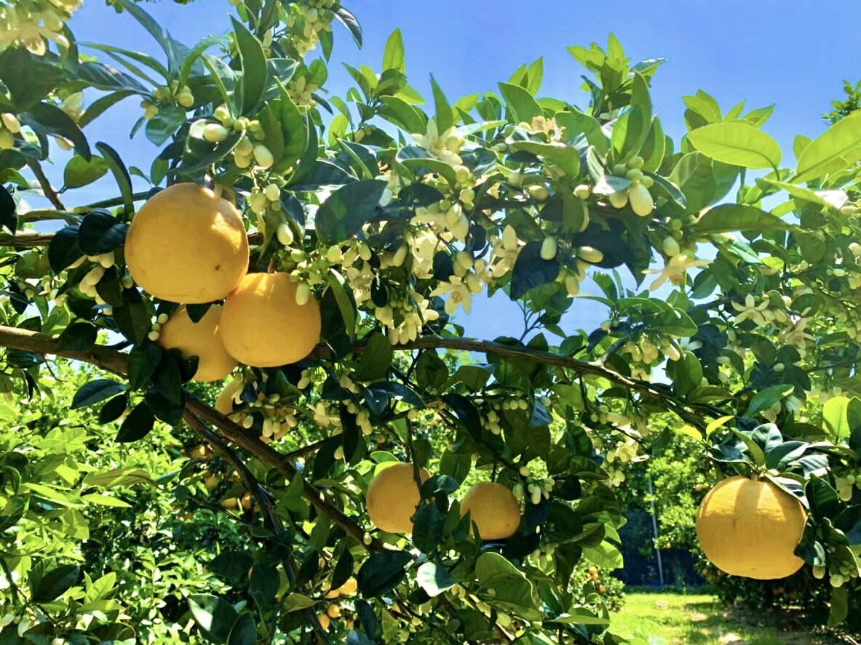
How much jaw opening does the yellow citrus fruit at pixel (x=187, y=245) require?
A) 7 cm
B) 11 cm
B) 11 cm
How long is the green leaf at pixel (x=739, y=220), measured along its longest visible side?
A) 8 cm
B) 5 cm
A) 8 cm
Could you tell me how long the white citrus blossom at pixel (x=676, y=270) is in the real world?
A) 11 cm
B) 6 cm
B) 6 cm
